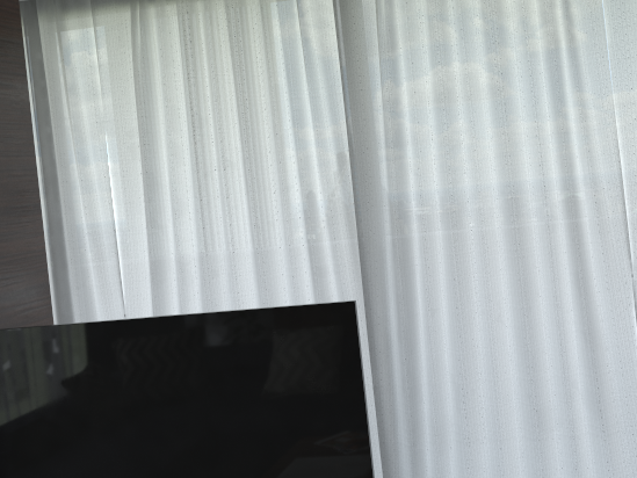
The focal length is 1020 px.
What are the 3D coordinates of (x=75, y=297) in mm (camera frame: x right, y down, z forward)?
(-1062, 253, 4655)

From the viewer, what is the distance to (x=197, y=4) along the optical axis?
4.47m

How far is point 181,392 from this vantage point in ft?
10.2

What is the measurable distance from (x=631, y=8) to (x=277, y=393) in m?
2.11

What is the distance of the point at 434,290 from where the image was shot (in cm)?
424

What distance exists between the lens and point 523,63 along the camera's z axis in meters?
4.07

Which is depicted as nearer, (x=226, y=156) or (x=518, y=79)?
(x=518, y=79)

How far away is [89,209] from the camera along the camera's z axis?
464cm

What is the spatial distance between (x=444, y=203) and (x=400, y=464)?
1.12m

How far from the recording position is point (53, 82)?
15.1 feet

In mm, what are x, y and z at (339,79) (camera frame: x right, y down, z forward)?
(88, -672, 4295)

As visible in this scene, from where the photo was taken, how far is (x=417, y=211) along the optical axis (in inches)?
167

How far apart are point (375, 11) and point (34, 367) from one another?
1990 mm

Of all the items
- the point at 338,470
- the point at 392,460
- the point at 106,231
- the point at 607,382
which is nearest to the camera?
the point at 338,470

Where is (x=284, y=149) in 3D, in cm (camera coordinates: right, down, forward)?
(-14, -38, 439)

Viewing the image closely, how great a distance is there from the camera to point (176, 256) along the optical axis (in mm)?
4548

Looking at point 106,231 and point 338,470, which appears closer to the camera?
point 338,470

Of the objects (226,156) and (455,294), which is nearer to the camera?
(455,294)

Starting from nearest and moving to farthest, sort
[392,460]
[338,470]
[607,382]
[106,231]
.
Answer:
[338,470], [607,382], [392,460], [106,231]

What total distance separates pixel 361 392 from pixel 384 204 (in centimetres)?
147

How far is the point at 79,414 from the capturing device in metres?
3.22

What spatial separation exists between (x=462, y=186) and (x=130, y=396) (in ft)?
5.51

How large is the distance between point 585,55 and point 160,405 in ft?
7.04
